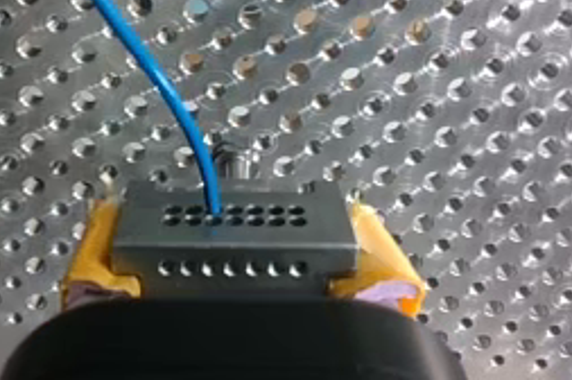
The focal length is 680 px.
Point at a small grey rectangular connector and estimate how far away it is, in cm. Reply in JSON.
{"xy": [270, 249], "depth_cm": 11.5}
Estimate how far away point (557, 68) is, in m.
0.253
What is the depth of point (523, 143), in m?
0.267
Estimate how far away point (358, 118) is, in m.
0.264
